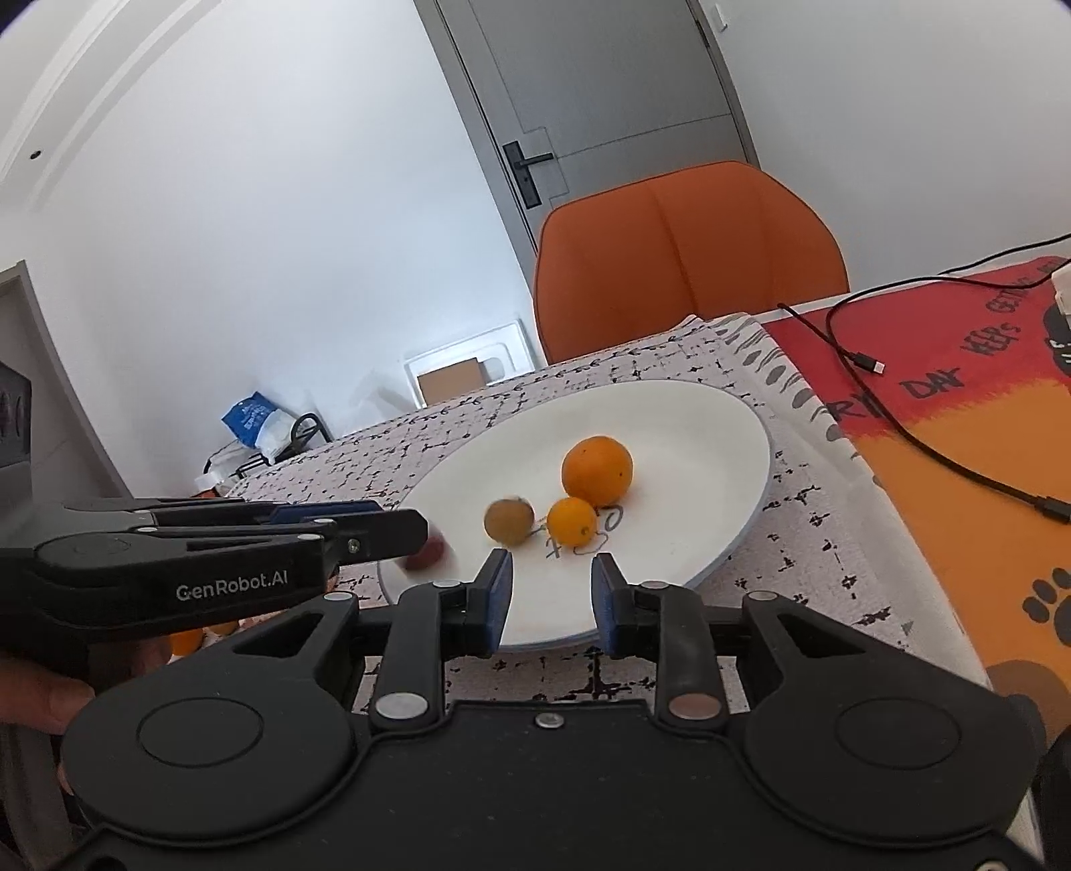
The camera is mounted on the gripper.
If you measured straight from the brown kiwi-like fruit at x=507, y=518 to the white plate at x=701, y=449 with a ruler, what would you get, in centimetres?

10.8 cm

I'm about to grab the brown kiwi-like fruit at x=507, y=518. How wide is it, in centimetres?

2.6 cm

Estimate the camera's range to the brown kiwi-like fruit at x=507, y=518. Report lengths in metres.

0.256 m

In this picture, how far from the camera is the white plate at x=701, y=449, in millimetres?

258 mm

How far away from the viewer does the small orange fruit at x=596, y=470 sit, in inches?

10.0 in

